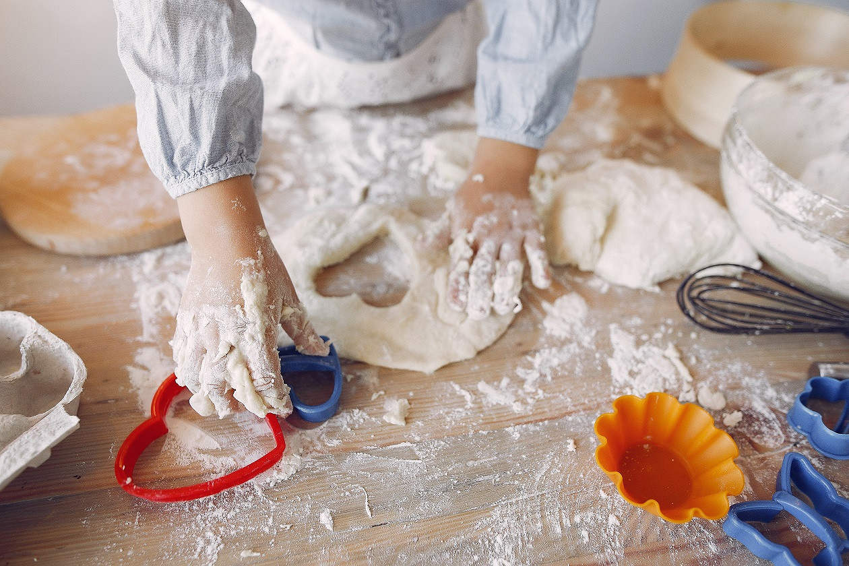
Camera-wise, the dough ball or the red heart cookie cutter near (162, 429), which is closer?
the red heart cookie cutter
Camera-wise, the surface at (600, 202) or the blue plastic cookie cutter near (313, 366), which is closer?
the blue plastic cookie cutter near (313, 366)
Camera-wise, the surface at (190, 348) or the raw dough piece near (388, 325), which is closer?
the surface at (190, 348)
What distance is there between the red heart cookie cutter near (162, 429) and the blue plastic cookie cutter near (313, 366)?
98 mm
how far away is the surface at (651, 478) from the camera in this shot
404 mm
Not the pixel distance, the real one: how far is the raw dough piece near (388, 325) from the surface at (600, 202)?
193 mm
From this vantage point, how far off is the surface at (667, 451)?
418 mm
